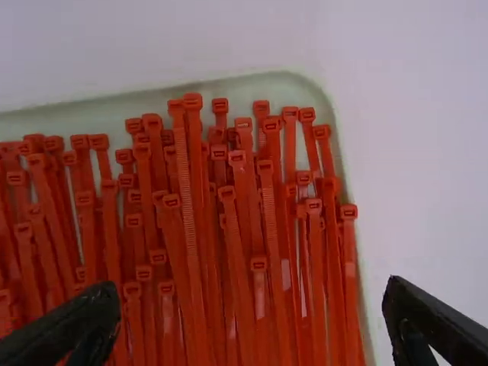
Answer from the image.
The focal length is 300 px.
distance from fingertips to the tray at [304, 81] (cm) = 12.7
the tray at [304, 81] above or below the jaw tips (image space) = above
